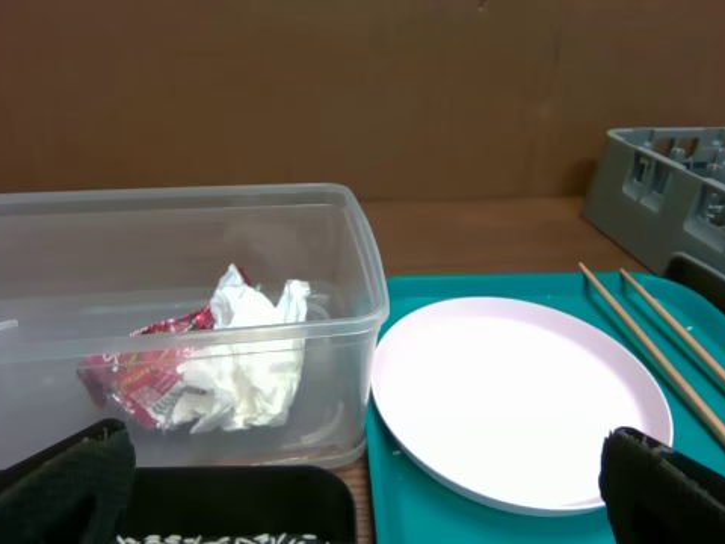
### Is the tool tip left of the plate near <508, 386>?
yes

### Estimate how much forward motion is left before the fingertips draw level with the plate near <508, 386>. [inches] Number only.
7.7

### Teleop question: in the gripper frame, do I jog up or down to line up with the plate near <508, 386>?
down

